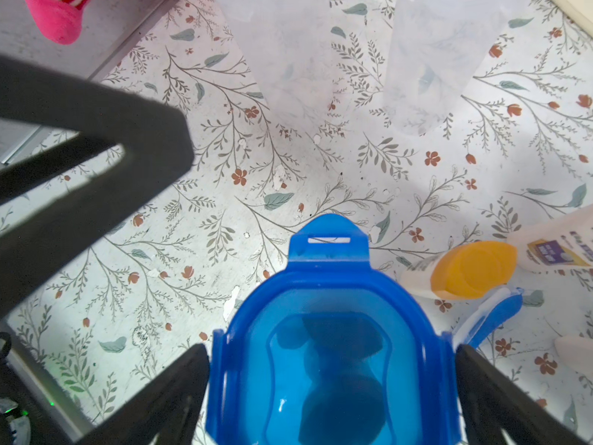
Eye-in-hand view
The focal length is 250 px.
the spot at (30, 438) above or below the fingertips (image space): below
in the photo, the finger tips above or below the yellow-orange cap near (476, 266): below
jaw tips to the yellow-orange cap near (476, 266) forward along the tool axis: 38 millimetres
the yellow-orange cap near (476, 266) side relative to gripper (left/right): right
